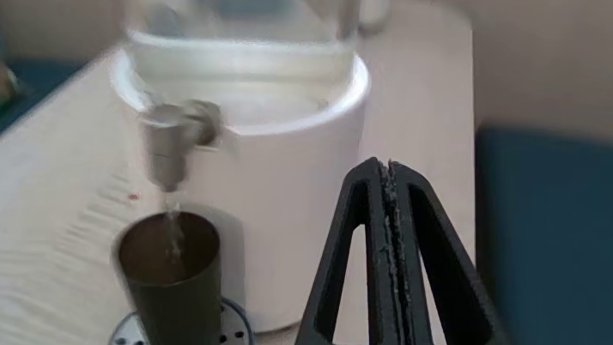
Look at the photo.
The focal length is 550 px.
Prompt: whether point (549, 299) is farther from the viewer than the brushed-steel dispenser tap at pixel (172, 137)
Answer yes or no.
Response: yes

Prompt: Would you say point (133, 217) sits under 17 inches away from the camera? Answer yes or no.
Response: no

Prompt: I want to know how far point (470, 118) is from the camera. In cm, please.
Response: 88.9 centimetres.

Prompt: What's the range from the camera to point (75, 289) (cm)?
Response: Roughly 56.8 centimetres.

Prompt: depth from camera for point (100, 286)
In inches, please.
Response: It's about 22.6 inches away.

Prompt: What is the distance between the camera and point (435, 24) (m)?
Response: Roughly 1.194 metres.

